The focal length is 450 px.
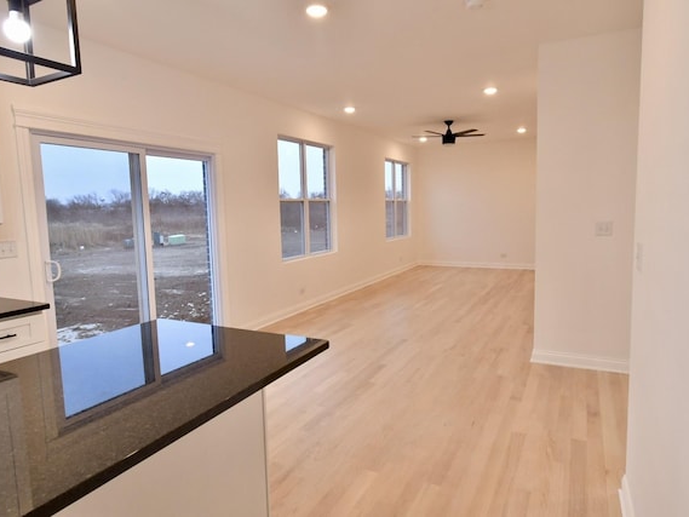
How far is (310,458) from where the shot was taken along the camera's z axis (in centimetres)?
242

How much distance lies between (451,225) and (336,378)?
261 inches

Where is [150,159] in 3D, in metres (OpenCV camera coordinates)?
(-1.67, -0.86, 3.89)

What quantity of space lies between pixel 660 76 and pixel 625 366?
276cm

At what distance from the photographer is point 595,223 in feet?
11.3

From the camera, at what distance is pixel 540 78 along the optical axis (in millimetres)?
3505

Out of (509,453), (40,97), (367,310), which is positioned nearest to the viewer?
(509,453)

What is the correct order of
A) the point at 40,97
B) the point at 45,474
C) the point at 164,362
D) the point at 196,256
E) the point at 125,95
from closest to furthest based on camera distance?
the point at 45,474 < the point at 164,362 < the point at 40,97 < the point at 125,95 < the point at 196,256

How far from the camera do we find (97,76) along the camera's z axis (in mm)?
3339

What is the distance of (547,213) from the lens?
3.59 m

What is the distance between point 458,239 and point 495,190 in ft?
4.11

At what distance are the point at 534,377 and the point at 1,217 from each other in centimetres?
372

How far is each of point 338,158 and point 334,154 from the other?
11 centimetres

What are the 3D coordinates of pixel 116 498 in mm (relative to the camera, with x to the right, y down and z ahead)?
(-490, 517, 974)

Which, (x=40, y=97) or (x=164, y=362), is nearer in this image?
(x=164, y=362)

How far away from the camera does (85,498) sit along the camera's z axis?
36.3 inches

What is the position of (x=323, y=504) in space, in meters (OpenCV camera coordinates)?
(-0.09, 1.13, 2.05)

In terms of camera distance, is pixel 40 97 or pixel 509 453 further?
pixel 40 97

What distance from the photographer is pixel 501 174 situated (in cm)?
892

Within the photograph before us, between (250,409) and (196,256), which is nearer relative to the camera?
(250,409)

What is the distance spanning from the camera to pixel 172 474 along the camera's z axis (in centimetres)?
111

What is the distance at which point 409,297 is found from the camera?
21.5 feet

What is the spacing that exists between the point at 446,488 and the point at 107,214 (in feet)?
10.1
